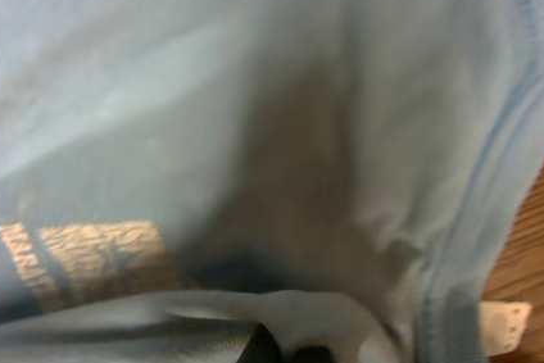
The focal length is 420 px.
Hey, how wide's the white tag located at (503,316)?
2 centimetres.
